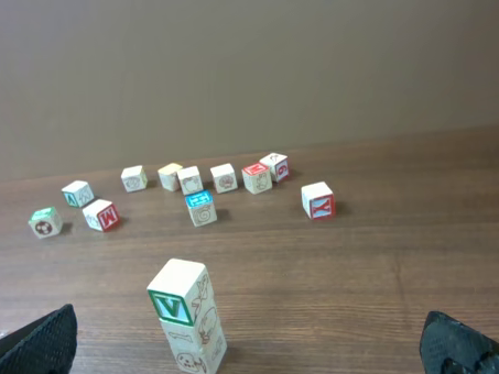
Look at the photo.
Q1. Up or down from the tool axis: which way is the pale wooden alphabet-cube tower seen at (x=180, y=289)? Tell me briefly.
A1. It's down.

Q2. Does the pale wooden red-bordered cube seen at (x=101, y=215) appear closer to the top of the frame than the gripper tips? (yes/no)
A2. Yes.

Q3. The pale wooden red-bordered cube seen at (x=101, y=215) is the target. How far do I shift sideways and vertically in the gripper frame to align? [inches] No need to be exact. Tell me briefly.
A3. Move 8 inches left and 6 inches down.

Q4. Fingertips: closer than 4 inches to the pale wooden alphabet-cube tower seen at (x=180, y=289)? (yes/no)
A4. no

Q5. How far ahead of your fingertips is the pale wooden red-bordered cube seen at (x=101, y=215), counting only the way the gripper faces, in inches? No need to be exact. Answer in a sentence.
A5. In the pointing direction, the distance still to close between the jaws and the pale wooden red-bordered cube seen at (x=101, y=215) is 14 inches.

